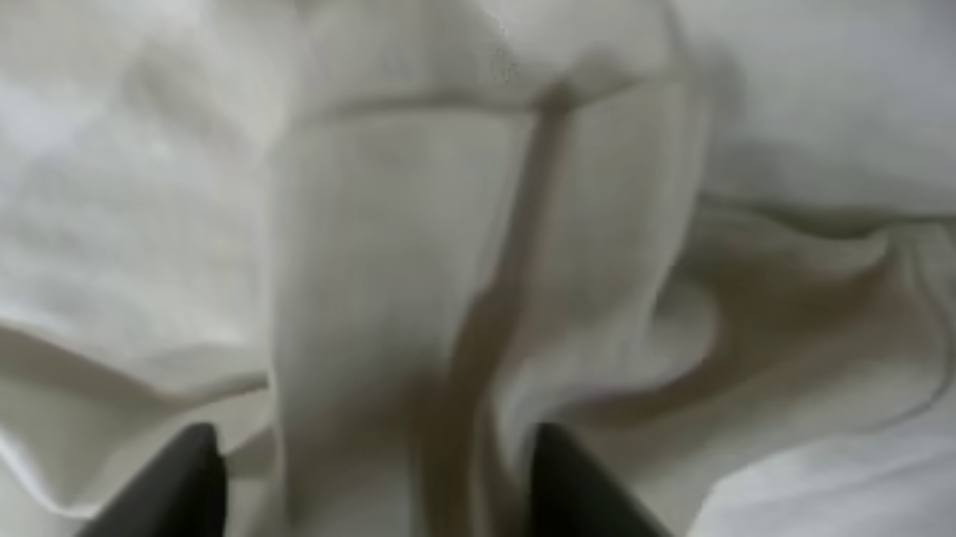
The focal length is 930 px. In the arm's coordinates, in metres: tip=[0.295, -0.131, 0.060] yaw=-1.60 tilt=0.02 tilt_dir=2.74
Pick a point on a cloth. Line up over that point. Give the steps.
Cloth: at (771, 172)
Where the gripper would land: (379, 287)
Offset right in the picture ≈ 0.065 m
Offset up in the picture ≈ -0.001 m
Picture right, in the arm's axes = (cos(yaw), sin(yaw)) = (cos(-1.60), sin(-1.60)) = (-0.029, -1.000)
Picture up, in the arm's axes = (-sin(yaw), cos(yaw)) = (1.000, -0.029)
Move = offset right × picture right + offset up × picture up = 0.065 × (-0.029, -1.000) + (-0.001) × (1.000, -0.029) = (-0.003, -0.065) m
Goal = tip + move = (0.295, -0.131) + (-0.003, -0.065) = (0.292, -0.196) m
Length of the move = √((-0.003)² + (-0.065)²) = 0.065 m
Lined up before the move (within 0.02 m)? 0.065 ≥ 0.02, so no
